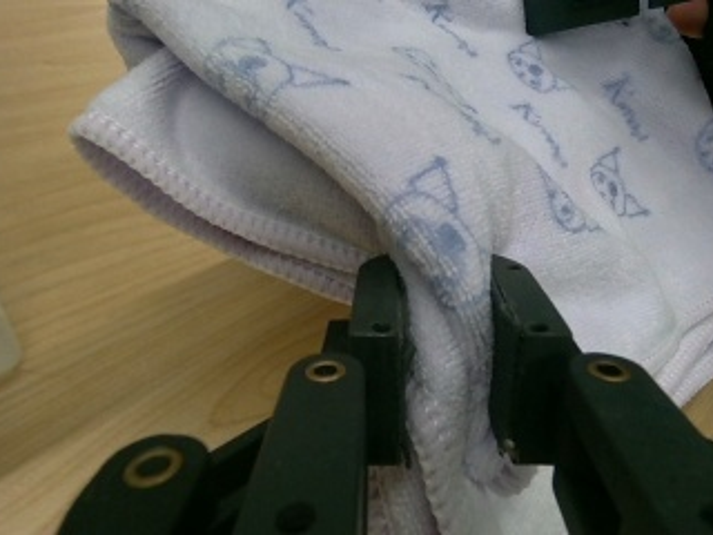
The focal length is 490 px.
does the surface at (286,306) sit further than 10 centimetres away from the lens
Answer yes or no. Yes.
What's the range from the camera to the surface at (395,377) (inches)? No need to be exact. Approx. 3 inches.
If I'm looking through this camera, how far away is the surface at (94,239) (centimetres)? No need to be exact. Approx. 21 centimetres.
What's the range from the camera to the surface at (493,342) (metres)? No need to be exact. Approx. 0.09 metres.
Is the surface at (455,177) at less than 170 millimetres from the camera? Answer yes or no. Yes.
